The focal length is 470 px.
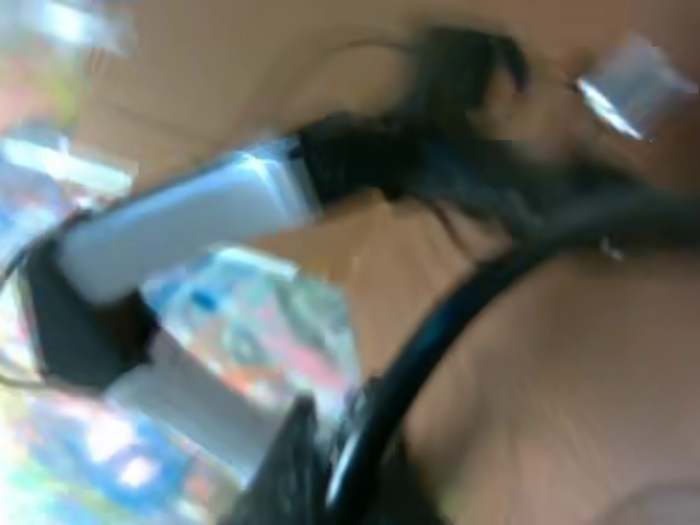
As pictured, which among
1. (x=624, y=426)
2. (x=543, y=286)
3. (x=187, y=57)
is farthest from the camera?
(x=187, y=57)

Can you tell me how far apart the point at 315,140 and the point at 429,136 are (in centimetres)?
7.7

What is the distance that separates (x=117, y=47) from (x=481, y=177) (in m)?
0.744

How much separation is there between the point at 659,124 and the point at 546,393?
0.276m

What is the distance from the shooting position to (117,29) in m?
0.774

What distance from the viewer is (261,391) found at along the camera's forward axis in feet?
4.017

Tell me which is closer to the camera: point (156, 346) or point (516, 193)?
point (516, 193)

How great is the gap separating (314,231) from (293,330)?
0.888 feet

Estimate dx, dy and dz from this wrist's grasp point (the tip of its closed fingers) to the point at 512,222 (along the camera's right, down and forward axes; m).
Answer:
(0.115, -0.061, 0.230)

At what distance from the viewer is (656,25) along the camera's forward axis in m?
0.531

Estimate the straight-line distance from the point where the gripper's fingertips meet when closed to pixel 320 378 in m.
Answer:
1.150

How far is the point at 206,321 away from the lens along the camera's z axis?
1123mm

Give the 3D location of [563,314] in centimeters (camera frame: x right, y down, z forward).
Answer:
(20.3, 4.9, 46.4)

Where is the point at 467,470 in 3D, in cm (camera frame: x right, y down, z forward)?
(11.8, 21.0, 48.6)

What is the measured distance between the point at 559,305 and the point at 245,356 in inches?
33.89

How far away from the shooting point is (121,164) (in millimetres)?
879

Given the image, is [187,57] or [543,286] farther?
[187,57]

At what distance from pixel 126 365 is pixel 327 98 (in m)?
0.627

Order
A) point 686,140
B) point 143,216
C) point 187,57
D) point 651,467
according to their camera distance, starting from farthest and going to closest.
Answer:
point 187,57 > point 686,140 > point 651,467 > point 143,216

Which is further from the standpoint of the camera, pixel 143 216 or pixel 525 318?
pixel 525 318

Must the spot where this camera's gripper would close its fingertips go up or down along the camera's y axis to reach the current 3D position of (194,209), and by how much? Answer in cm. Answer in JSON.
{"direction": "up", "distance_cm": 7.1}

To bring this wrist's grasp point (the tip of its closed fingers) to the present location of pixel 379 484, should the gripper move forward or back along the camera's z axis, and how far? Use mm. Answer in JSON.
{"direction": "back", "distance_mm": 33}

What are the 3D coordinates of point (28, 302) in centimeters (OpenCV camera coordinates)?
(-22.1, 2.8, 31.0)

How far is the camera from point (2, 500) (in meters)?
1.241

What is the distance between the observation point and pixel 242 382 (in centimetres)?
120.9

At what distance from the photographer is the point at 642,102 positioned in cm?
49.9

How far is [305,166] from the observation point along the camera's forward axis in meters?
0.307
